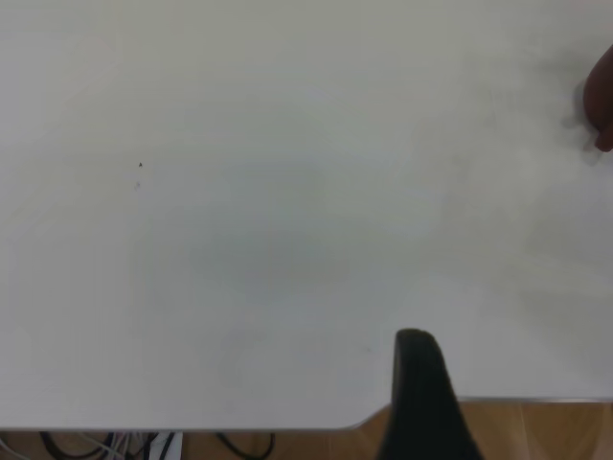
Let me know the depth of pixel (x=566, y=327). Give it in centimeters. Digits only.

48.8

what is distance between pixel (x=38, y=378) and pixel (x=515, y=219)
Give it in centimeters. Digits only.

42.2

Say the depth of pixel (x=297, y=352). Give it in centimeters. Digits only.

47.5

